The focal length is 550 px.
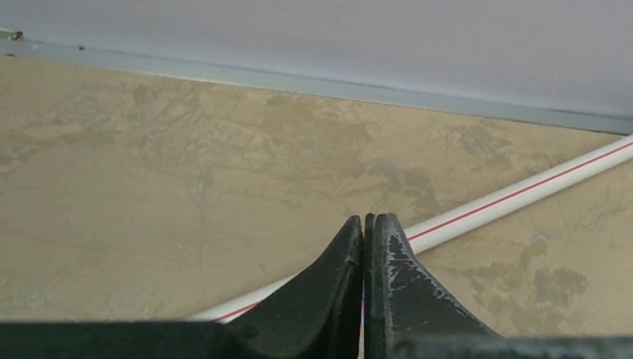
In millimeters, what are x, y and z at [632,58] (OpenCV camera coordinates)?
(335, -127, 533)

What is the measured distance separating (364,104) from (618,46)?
0.891 feet

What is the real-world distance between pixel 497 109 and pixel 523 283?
203 millimetres

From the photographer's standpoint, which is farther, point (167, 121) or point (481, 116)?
point (481, 116)

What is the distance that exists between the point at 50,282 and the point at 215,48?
25.3 centimetres

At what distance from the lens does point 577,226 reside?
1.811 ft

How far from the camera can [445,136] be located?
57.9 centimetres

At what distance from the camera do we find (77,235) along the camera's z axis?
489 millimetres

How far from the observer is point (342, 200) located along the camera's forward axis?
531 mm

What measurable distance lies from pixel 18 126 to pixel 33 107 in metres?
0.022

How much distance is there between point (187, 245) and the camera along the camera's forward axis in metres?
0.495

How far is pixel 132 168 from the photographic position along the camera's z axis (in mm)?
520

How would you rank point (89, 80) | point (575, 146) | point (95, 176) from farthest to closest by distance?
point (575, 146) > point (89, 80) > point (95, 176)

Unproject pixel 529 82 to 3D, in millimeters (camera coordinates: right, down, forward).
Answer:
(238, -107, 582)

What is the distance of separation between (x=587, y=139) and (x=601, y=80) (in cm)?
7.3

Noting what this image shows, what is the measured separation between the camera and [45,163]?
0.512 metres

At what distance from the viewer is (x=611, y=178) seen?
0.584m

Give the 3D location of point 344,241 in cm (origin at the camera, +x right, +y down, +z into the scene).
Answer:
(0.6, 1.3, 11.7)

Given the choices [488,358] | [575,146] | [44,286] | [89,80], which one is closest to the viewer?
[488,358]

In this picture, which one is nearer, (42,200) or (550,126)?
(42,200)

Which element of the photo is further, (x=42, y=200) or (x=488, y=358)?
(x=42, y=200)

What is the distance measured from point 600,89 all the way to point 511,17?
0.177 m

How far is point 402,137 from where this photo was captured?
1.874 ft
